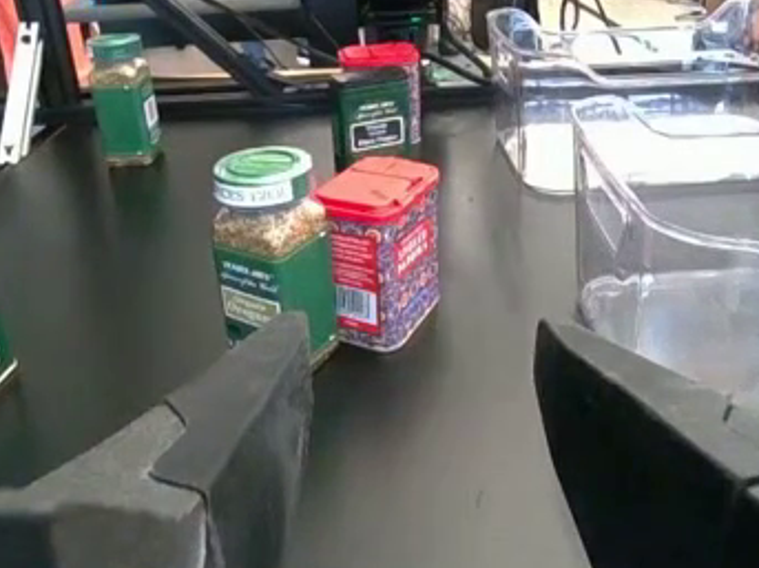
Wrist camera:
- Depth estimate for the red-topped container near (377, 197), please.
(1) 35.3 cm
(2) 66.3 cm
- 1
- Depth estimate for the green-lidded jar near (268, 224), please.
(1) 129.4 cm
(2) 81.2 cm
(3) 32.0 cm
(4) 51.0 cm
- 3
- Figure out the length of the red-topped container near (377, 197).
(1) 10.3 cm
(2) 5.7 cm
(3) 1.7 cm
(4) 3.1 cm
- 1
